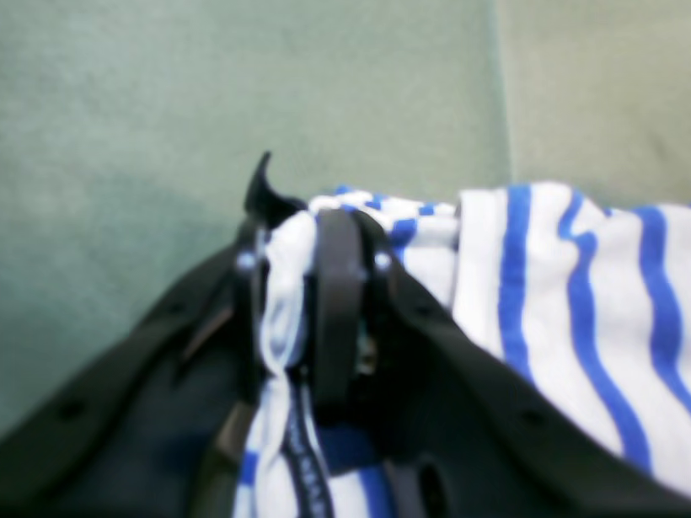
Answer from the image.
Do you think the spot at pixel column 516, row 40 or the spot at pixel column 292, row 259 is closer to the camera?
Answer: the spot at pixel column 292, row 259
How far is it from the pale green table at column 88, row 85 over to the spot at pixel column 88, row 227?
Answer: around 4.1 centimeters
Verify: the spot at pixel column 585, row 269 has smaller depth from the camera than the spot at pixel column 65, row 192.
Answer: no
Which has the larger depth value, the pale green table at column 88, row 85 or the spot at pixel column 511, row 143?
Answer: the spot at pixel column 511, row 143
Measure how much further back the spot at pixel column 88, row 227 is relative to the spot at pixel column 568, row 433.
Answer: around 5.3 centimeters
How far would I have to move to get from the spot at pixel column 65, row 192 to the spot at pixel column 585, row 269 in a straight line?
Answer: around 15.8 centimeters
